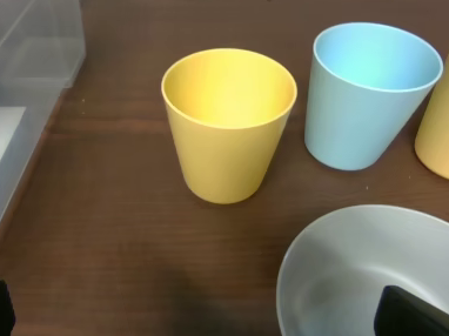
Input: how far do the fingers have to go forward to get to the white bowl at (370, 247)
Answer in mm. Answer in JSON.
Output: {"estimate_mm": 109}
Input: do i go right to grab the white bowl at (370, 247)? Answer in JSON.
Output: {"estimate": true}
